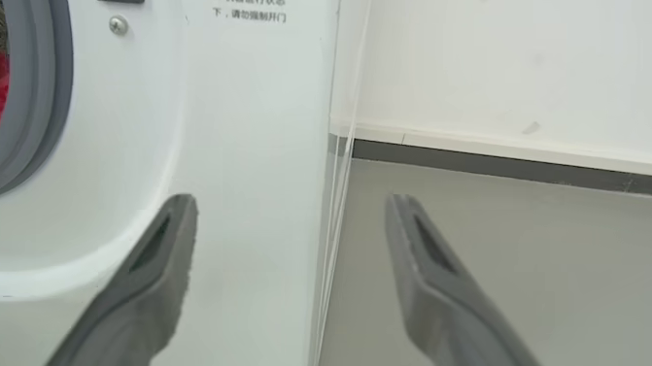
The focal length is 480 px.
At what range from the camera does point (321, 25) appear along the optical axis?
184mm

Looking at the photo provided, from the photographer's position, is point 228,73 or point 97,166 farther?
point 97,166

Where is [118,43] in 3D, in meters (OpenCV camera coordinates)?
(-0.100, -0.067, 0.221)

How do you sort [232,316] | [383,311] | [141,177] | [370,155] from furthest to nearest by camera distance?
[370,155], [383,311], [232,316], [141,177]

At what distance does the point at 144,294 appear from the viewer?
0.258 ft

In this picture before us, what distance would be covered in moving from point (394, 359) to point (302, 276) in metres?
0.383

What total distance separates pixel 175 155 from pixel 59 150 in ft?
0.295

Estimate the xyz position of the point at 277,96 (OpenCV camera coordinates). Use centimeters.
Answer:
(-2.1, -3.7, 20.5)

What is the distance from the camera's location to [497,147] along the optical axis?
862 millimetres

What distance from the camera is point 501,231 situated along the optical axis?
801mm

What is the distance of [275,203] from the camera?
9.54 inches

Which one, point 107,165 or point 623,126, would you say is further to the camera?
point 623,126

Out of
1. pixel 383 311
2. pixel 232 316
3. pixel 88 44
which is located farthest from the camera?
pixel 383 311

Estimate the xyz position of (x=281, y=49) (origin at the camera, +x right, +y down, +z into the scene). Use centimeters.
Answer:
(-1.8, -5.4, 19.2)

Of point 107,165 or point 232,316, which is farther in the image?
point 232,316

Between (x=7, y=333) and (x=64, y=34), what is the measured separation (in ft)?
0.940

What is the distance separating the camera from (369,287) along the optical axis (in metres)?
0.694

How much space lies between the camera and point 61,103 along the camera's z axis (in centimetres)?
24.7

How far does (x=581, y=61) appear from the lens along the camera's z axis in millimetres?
761

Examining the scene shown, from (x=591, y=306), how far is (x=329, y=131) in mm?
625

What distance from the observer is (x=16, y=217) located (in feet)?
1.029

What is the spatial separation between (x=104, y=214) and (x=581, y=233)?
0.751 m

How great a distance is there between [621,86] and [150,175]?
2.521 feet
